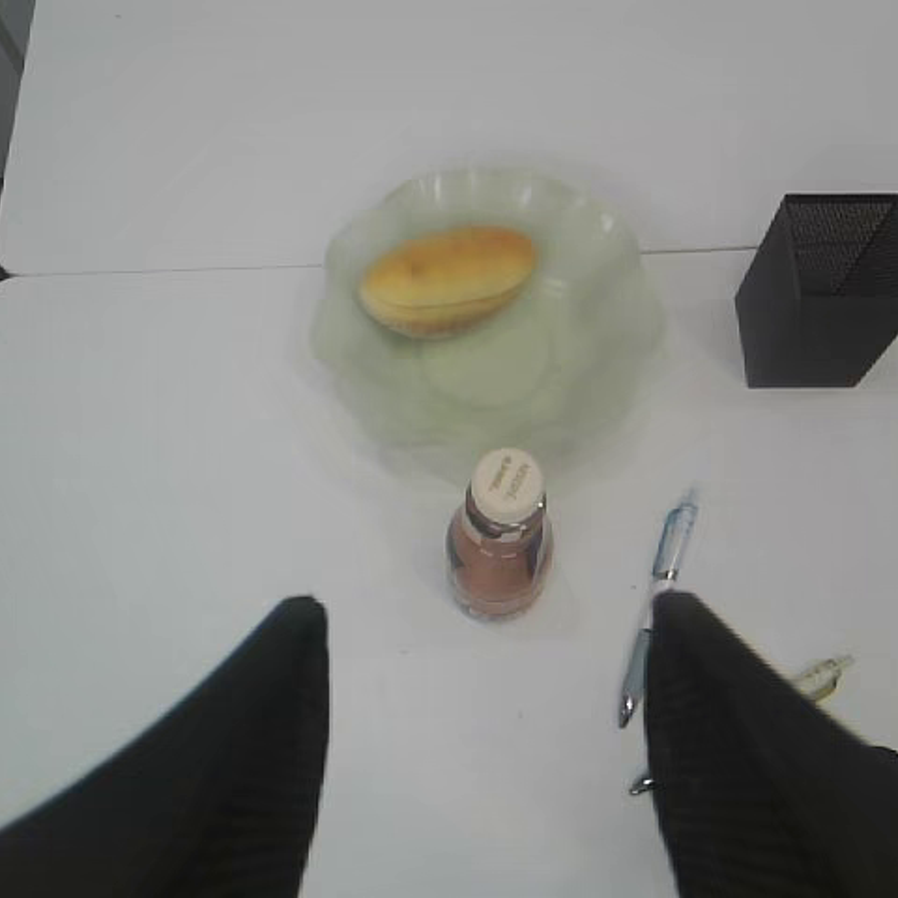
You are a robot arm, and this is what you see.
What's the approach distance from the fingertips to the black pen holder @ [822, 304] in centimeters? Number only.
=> 40.1
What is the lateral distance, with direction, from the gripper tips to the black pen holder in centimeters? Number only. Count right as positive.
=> +18.8
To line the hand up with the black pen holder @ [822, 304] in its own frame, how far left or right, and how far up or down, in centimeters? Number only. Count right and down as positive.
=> (+18.8, +5.2)
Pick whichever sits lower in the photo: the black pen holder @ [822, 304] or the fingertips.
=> the fingertips
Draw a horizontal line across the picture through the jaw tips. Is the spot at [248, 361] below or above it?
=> above
